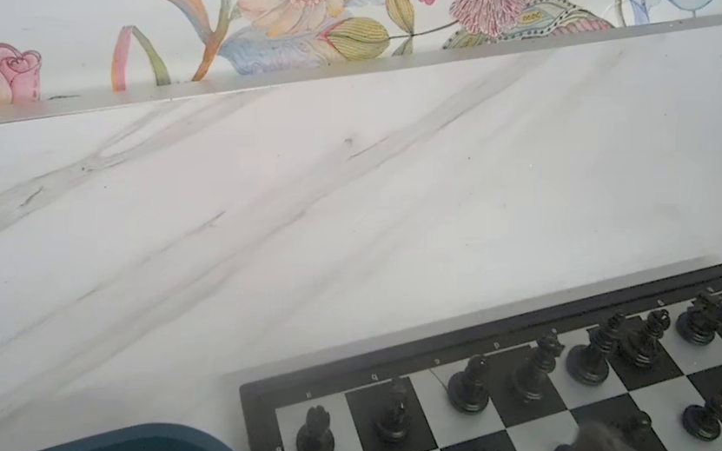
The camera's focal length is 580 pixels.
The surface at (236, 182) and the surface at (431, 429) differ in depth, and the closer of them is the surface at (431, 429).
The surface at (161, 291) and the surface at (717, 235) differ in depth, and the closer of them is the surface at (161, 291).
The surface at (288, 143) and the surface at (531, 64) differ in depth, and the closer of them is the surface at (288, 143).
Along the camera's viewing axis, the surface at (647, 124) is 0.518 metres out.
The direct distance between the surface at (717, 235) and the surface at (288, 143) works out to 0.307 metres.
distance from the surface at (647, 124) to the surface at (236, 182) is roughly 0.345 metres
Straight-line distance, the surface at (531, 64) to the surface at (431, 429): 0.363 metres.
